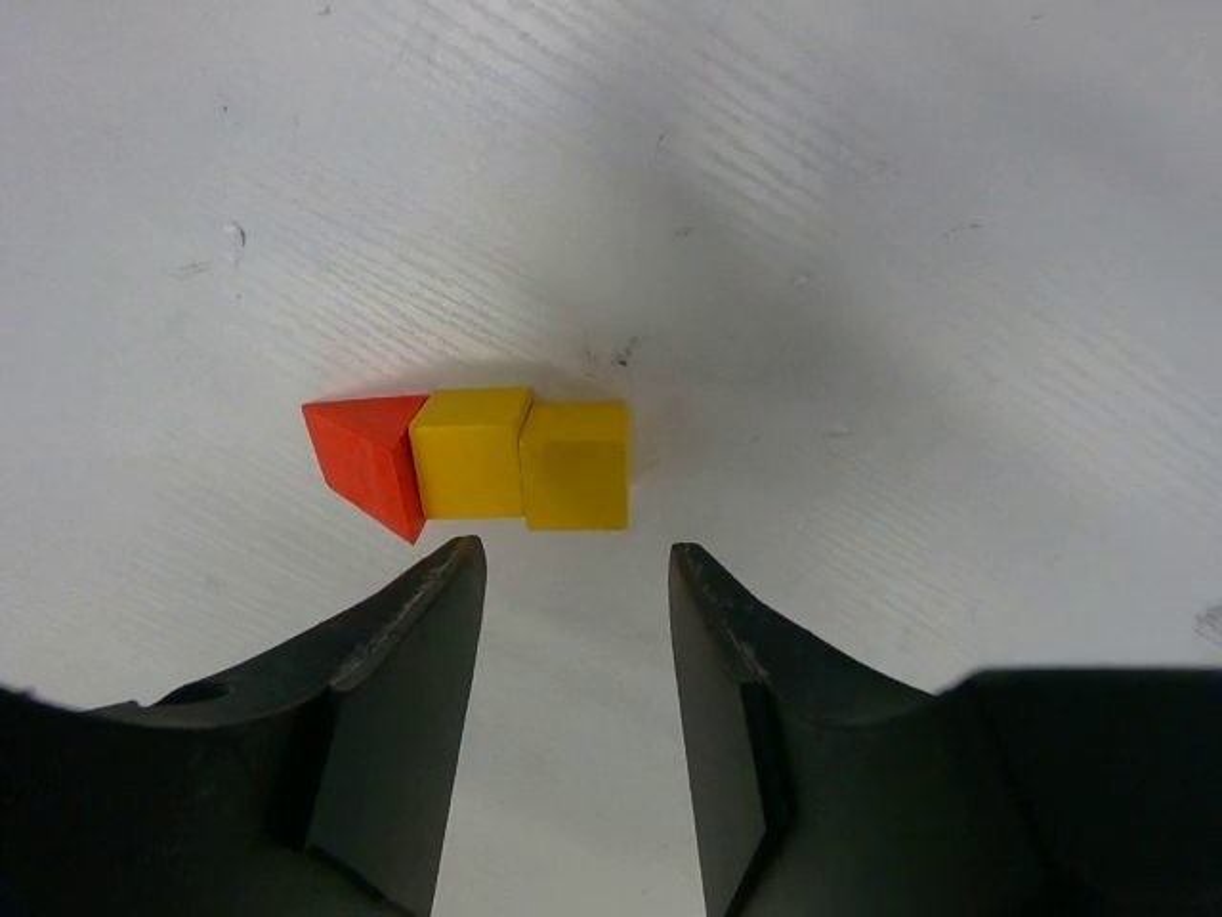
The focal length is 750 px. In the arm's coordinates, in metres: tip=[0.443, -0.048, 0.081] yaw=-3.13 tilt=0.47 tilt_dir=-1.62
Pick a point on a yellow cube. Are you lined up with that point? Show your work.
Yellow cube: at (464, 430)
Going straight down, the gripper lands at: (576, 497)
Offset right in the image ≈ -0.025 m
Offset up in the image ≈ 0.015 m
Image right, in the arm's axes = (cos(yaw), sin(yaw)) = (cos(-3.13), sin(-3.13)) = (-1.000, -0.012)
Image up, in the arm's axes = (-sin(yaw), cos(yaw)) = (0.012, -1.000)
Move = offset right × image right + offset up × image up = -0.025 × (-1.000, -0.012) + 0.015 × (0.012, -1.000) = (0.025, -0.015) m
New position = tip + move = (0.443, -0.048) + (0.025, -0.015) = (0.468, -0.063) m
Length of the move = √(0.025² + (-0.015)²) = 0.029 m
Lined up (within 0.02 m)? 0.029 ≥ 0.02, so no
